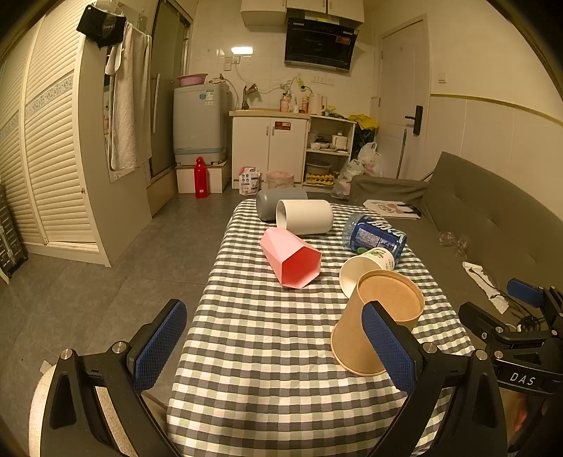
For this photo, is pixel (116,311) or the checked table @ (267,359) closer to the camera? checked table @ (267,359)
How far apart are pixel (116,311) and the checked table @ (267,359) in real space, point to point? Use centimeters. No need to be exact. 92
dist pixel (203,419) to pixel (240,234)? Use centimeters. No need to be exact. 33
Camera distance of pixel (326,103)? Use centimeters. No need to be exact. 183
